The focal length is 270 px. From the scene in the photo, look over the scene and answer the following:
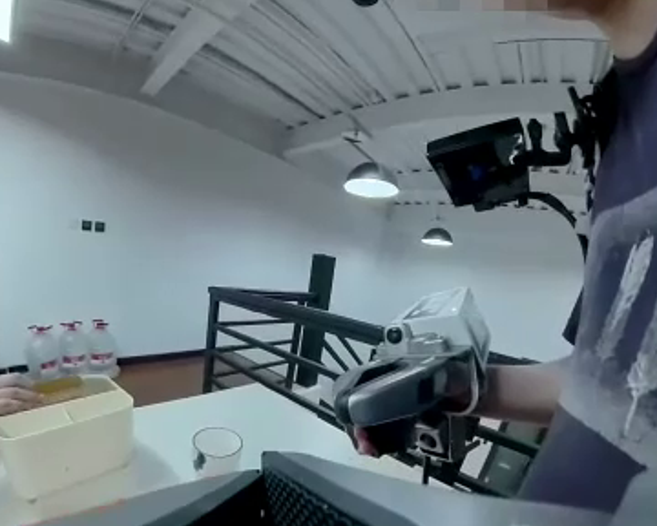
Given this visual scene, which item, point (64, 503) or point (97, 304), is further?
point (97, 304)

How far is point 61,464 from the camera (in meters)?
0.190

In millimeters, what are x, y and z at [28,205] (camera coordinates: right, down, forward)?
(-2194, -607, 1358)

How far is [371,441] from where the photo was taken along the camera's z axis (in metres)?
0.221

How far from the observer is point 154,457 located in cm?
33.6

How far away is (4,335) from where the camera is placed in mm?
1113

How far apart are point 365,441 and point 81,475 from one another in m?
0.417

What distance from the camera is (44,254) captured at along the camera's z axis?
1440 millimetres

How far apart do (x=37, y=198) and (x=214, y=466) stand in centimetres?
248.5

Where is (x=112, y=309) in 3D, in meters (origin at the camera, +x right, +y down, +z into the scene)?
(-1.807, 0.324, 1.843)

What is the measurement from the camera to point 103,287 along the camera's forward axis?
1.799 metres

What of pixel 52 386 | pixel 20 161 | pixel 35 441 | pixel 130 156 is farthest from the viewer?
pixel 130 156

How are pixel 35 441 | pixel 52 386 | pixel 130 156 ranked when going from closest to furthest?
pixel 35 441 < pixel 52 386 < pixel 130 156

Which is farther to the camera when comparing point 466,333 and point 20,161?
point 20,161

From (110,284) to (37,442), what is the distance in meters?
2.224

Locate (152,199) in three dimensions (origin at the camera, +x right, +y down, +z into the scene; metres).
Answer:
(-1.523, -0.639, 2.172)

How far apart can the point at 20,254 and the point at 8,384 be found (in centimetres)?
212.4

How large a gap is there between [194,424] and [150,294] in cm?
210.1

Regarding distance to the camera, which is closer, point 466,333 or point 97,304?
point 466,333

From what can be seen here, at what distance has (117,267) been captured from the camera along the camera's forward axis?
1912mm

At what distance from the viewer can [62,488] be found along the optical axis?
18.6cm

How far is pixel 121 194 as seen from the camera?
77.29 inches

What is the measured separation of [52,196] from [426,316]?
260.5 cm
